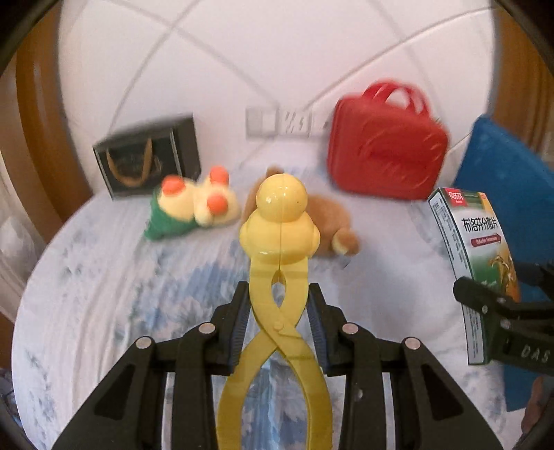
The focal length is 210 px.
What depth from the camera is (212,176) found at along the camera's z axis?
1.203 feet

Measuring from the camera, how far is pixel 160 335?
249mm

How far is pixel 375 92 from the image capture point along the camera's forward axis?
380mm

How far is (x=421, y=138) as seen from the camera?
1.101 ft

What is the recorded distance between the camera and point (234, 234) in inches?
15.28

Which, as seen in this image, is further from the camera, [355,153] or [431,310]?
[355,153]

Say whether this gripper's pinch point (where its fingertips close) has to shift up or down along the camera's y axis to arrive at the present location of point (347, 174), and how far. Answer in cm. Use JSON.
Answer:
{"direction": "up", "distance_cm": 16.6}

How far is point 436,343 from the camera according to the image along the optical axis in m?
0.227

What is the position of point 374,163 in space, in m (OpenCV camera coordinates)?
(0.209, -0.149, 0.398)

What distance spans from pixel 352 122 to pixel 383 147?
82 millimetres

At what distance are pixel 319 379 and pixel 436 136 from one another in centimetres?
48.8

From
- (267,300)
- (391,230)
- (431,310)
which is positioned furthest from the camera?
(391,230)

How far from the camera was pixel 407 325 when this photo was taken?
0.257 m

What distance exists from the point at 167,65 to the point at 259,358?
587 millimetres

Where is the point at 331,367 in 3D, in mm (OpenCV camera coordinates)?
(21, 50, 66)

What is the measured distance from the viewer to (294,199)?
0.391 ft

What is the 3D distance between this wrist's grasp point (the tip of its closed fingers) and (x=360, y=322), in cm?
20.6

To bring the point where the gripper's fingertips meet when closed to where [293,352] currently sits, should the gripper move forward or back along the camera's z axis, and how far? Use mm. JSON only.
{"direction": "back", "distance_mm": 43}

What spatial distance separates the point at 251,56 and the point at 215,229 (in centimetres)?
40.0

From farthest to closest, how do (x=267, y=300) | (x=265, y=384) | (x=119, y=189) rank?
(x=119, y=189) → (x=265, y=384) → (x=267, y=300)

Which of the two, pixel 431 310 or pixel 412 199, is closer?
pixel 431 310

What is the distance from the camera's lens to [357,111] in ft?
1.143

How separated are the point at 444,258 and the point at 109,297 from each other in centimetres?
65.4

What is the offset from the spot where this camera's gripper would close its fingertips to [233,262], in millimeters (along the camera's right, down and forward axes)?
(-69, 13, 215)

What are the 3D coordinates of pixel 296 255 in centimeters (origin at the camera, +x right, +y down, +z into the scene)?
(1.2, 1.3, 12.3)

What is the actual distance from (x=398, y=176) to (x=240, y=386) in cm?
48.2
